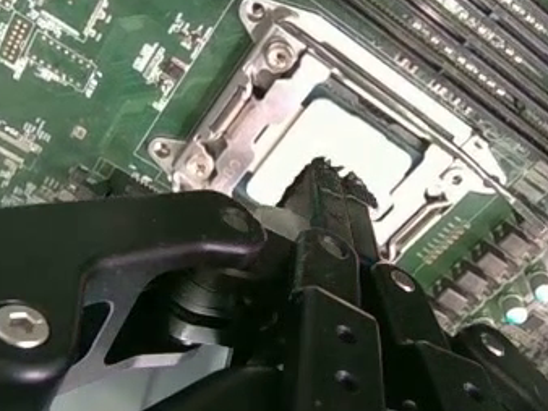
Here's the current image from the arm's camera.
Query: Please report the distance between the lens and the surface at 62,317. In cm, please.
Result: ~7.4 cm
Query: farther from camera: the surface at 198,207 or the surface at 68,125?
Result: the surface at 68,125
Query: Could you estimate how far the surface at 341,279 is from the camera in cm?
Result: ~11.2 cm
